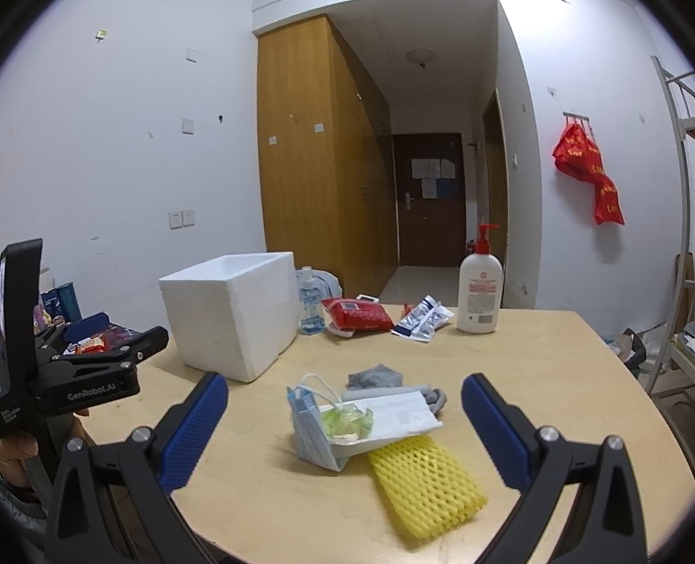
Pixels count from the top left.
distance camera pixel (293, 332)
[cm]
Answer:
50 cm
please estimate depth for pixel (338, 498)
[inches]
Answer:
8 in
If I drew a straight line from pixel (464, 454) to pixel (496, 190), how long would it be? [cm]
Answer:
300 cm
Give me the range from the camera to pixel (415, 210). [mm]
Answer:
4022 mm
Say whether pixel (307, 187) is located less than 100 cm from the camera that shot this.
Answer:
no
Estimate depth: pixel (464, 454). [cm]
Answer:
23 cm
